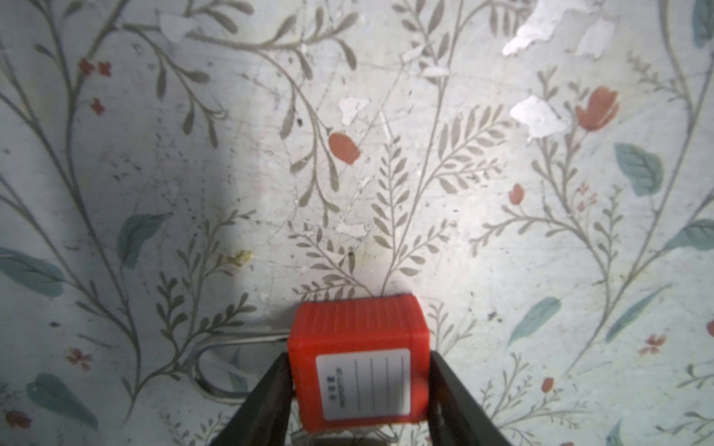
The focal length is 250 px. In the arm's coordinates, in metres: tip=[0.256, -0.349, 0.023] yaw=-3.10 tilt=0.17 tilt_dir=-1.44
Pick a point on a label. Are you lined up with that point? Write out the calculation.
Label: at (365, 380)
Where the gripper would land: (355, 368)
Offset right in the image ≈ 0.003 m
Offset up in the image ≈ 0.006 m (measured parallel to the ground, though from here the point appears below the landing spot)
Image right, in the arm's axes = (cos(yaw), sin(yaw)) = (cos(-3.10), sin(-3.10)) = (-0.999, -0.042)
Image up, in the arm's axes = (-sin(yaw), cos(yaw)) = (0.042, -0.999)
Move = offset right × image right + offset up × image up = 0.003 × (-0.999, -0.042) + 0.006 × (0.042, -0.999) = (-0.003, -0.006) m
New position = tip + move = (0.256, -0.349) + (-0.003, -0.006) = (0.253, -0.355) m
Distance to move = √((-0.003)² + (-0.006)²) = 0.007 m
Lined up (within 0.02 m)? 0.007 < 0.02, so yes
